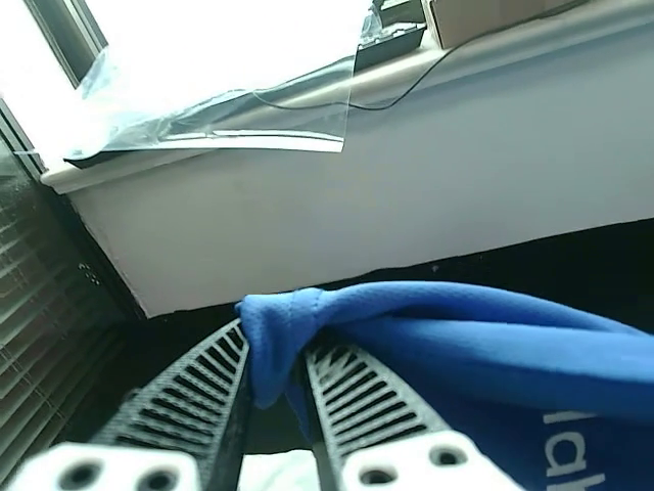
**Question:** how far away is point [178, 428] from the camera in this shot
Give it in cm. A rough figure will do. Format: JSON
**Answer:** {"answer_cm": 9}

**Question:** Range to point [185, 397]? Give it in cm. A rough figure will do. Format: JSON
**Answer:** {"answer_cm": 9}

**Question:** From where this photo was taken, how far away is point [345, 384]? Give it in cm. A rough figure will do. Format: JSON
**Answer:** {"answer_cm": 10}

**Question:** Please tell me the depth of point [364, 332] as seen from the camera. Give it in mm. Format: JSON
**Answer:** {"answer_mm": 124}

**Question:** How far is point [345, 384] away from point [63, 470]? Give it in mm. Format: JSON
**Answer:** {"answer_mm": 53}

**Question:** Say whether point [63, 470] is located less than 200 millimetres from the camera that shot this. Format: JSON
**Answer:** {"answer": true}

